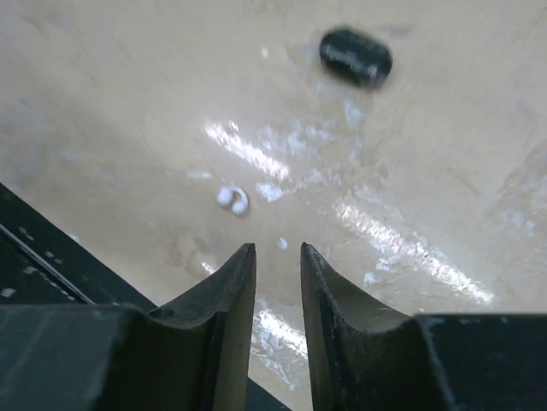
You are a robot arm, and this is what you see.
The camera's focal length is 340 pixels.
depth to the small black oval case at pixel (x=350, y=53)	28.3 cm
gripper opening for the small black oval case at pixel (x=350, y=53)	4.0 cm
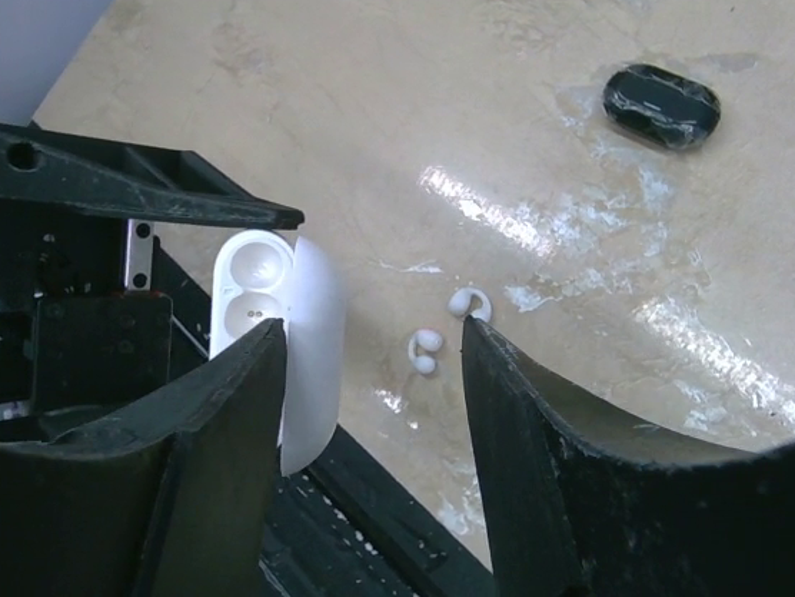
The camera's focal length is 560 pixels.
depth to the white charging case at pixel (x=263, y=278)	16.2 cm
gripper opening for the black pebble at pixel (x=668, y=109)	3.9 cm
